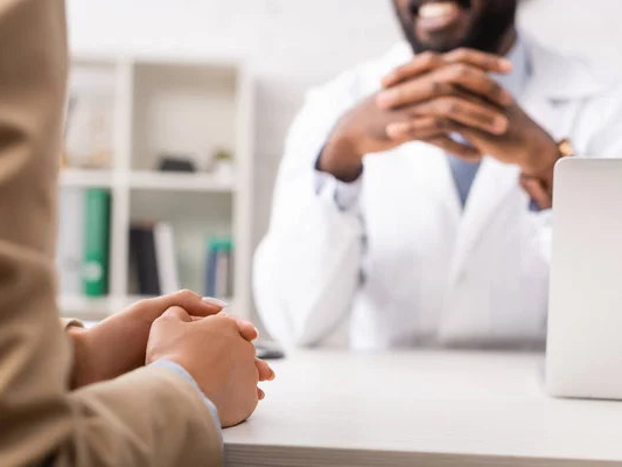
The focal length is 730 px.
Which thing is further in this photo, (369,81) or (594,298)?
(369,81)

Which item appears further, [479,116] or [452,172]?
[452,172]

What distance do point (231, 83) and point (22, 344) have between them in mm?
2736

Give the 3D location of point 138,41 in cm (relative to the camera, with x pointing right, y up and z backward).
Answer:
(-73, 81, -309)

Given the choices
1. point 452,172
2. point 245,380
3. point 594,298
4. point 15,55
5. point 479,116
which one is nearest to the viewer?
point 15,55

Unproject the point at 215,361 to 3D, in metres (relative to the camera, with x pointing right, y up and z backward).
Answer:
(-0.09, -0.12, -0.70)

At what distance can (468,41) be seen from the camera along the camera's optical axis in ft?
7.00

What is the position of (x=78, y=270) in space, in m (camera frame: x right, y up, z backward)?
(-0.91, -0.14, -2.87)

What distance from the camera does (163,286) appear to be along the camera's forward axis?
2.92m

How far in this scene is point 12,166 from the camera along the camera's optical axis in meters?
0.48

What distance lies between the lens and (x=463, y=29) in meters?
2.10

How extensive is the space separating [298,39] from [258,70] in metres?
0.21

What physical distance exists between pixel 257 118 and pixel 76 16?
2.89 ft

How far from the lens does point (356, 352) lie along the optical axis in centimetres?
146

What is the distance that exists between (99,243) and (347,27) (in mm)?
1335

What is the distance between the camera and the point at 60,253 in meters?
2.82

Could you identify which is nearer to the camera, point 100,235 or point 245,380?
point 245,380

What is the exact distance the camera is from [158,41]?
309 centimetres

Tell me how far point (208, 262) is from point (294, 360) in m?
1.68

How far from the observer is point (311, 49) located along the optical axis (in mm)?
3049

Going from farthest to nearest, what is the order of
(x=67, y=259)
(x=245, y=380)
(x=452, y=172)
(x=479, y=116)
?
(x=67, y=259) → (x=452, y=172) → (x=479, y=116) → (x=245, y=380)

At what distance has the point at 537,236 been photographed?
6.33ft

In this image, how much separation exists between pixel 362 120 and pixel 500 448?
3.62ft
